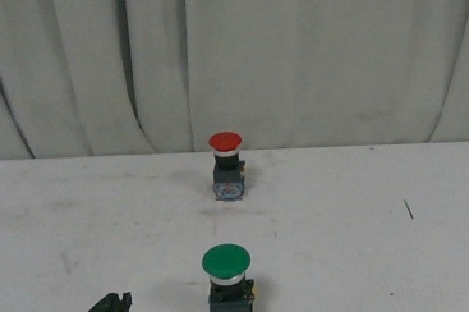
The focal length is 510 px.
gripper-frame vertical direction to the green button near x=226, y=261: down
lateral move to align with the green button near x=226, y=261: left by 4.5 cm
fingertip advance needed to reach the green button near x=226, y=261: 23.9 cm
